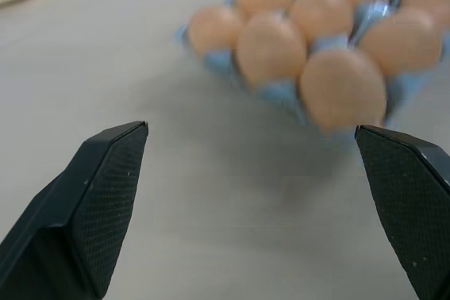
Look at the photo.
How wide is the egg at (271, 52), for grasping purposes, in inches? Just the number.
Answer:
1.5
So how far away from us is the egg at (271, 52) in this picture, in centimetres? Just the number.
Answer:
16.3
